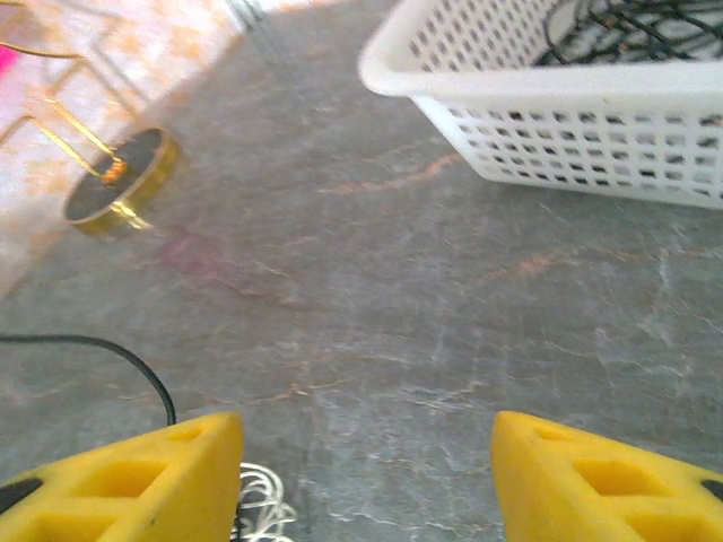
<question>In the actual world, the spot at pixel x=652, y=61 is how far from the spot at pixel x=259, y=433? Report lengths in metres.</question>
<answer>approximately 0.327 metres</answer>
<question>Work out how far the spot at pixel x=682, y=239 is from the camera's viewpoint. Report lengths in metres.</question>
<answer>approximately 0.214 metres</answer>
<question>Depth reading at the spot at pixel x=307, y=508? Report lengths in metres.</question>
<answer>approximately 0.216 metres</answer>
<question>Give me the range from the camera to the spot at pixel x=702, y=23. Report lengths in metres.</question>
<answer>approximately 0.267 metres</answer>
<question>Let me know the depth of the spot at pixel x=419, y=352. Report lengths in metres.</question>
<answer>approximately 0.239 metres</answer>
